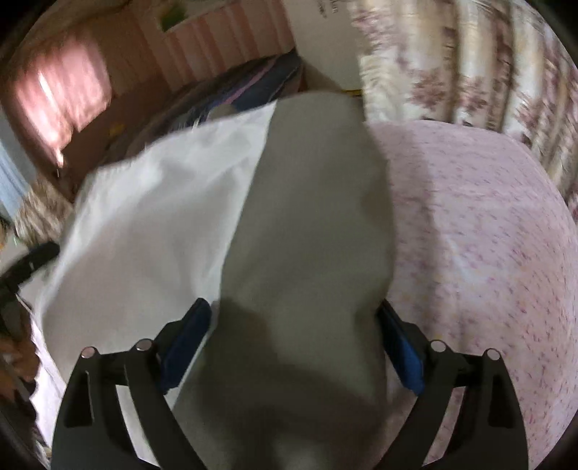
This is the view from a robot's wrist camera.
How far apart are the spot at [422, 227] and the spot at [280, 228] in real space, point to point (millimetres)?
105 millimetres or so.
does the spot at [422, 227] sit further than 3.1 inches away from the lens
yes
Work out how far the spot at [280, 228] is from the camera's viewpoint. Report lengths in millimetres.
Close to 123 millimetres.
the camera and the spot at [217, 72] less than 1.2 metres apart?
no
